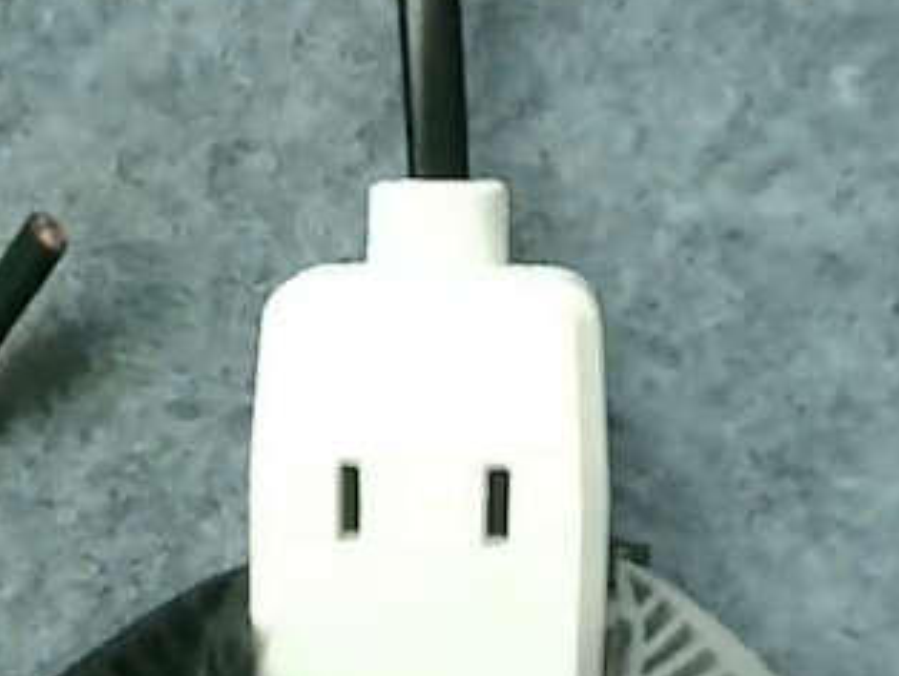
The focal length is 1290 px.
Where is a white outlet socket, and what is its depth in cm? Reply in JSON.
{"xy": [425, 451], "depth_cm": 10.3}
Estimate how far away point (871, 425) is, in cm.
11.6
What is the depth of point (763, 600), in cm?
12.0
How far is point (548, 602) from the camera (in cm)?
10.3
